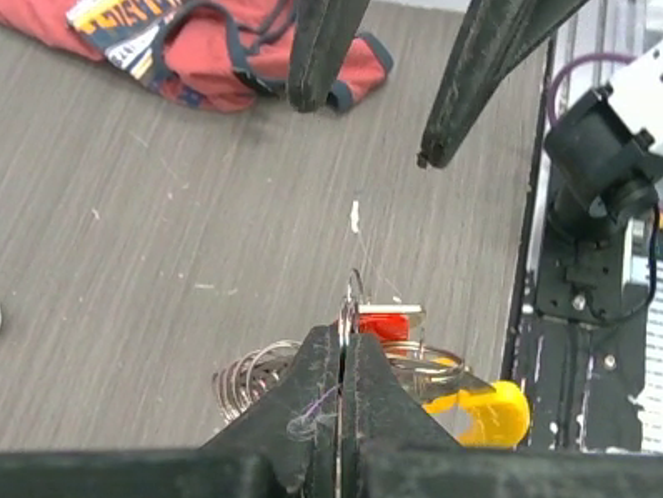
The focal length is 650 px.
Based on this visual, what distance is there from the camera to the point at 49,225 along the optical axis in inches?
24.53

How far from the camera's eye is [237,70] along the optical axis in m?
0.611

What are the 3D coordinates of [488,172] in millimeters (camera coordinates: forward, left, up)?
(618, -150, 72)

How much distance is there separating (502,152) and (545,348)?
20.0 centimetres

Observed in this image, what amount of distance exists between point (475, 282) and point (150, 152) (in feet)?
1.121

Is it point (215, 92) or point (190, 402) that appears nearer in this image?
point (190, 402)

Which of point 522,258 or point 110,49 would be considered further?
point 110,49

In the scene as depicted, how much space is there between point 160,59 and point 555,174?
393 mm

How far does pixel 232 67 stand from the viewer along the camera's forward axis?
24.28 inches

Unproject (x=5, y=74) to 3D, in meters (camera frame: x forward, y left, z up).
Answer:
(0.719, 0.354, 0.190)

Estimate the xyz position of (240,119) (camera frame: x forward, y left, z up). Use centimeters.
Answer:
(66.8, 9.2, 13.1)

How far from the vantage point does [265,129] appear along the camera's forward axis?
2.166 ft

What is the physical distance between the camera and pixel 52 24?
70.6 centimetres

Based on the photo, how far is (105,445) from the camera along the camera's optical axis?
0.522 m

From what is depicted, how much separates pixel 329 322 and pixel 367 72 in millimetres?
258

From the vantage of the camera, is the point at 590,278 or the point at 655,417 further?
the point at 590,278

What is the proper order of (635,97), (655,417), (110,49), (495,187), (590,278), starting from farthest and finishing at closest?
(110,49) > (495,187) > (590,278) > (655,417) > (635,97)

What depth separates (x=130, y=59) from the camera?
2.207 feet

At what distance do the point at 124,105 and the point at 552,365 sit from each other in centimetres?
49.2

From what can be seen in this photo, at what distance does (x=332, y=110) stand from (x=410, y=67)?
98mm

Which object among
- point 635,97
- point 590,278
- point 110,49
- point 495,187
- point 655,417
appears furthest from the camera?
point 110,49

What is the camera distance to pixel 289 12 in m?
0.717

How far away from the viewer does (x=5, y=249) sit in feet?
2.015
